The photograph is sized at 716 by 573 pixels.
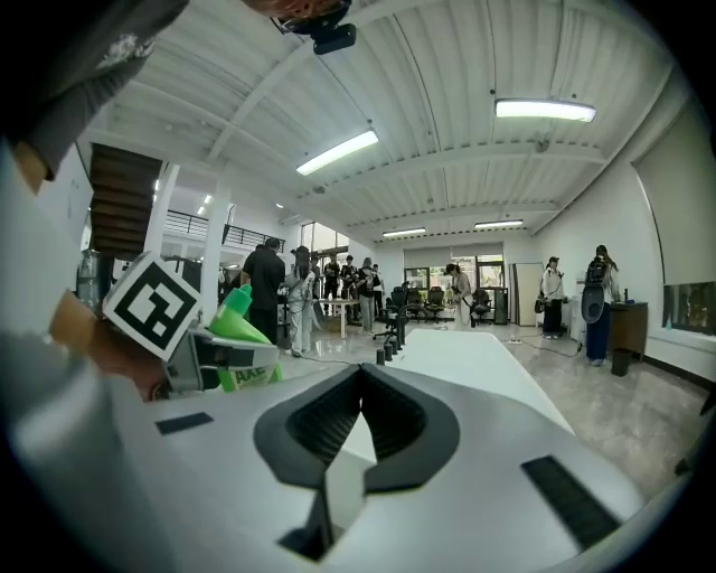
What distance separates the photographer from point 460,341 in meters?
1.158

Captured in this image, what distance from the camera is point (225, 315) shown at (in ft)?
0.542

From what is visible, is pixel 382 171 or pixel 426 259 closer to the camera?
pixel 382 171

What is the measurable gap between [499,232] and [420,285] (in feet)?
9.726

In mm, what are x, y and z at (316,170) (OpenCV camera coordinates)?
(-751, -1903, 2571)

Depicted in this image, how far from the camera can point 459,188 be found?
281.8 cm

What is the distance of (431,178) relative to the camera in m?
2.655

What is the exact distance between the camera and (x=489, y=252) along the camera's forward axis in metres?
4.276

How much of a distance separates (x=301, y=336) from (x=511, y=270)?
564.8cm

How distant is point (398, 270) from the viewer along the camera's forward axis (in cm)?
542.1

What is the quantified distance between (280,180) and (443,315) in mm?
5603

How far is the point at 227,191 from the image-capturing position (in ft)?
6.887

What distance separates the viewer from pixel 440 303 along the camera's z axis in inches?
189.86

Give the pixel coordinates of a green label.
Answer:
(248, 377)

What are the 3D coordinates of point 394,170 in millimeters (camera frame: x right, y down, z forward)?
(543, -1728, 2351)

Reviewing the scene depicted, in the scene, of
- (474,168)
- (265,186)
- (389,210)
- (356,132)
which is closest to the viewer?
(356,132)

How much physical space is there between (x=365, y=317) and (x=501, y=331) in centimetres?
334.3

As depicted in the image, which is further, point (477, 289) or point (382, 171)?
point (477, 289)
